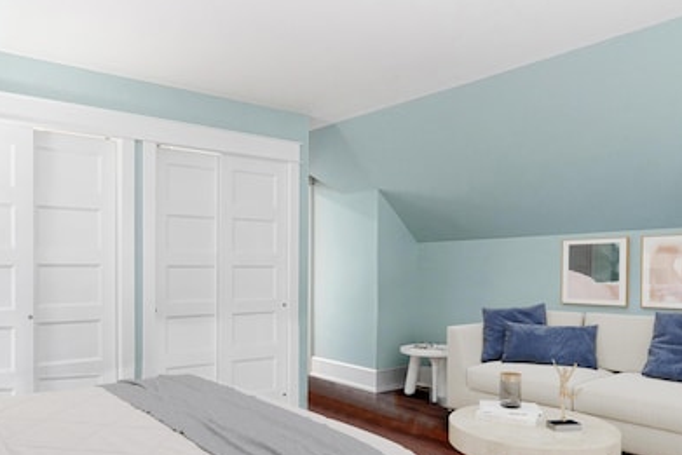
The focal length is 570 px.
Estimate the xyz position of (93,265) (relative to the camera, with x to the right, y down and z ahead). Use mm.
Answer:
(-1628, 252, 3621)

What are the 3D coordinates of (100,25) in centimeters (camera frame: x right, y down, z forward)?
(-127, -106, 298)

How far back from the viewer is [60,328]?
3478 mm

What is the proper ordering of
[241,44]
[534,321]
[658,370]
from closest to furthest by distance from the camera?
[241,44] → [658,370] → [534,321]

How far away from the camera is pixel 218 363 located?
13.4 feet

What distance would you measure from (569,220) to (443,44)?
7.16ft

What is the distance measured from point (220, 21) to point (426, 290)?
3.85 meters

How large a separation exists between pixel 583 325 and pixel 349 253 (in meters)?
2.34

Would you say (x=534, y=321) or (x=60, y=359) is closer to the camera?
(x=60, y=359)

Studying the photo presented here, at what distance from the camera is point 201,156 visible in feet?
13.5

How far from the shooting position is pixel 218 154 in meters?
4.18

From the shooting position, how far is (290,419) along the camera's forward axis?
205cm

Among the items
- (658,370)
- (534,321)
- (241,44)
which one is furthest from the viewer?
(534,321)

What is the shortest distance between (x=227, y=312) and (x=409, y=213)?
2.37 metres

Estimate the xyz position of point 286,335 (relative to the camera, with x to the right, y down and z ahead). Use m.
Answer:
(-0.43, 0.86, 4.45)

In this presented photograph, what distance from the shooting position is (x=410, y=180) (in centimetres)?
530

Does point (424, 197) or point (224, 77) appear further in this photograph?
point (424, 197)

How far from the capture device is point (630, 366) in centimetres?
421

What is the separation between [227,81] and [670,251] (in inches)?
135

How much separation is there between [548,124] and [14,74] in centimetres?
347

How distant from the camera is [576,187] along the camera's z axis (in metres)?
4.51

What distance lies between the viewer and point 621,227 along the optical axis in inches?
182

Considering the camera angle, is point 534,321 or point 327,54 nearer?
point 327,54
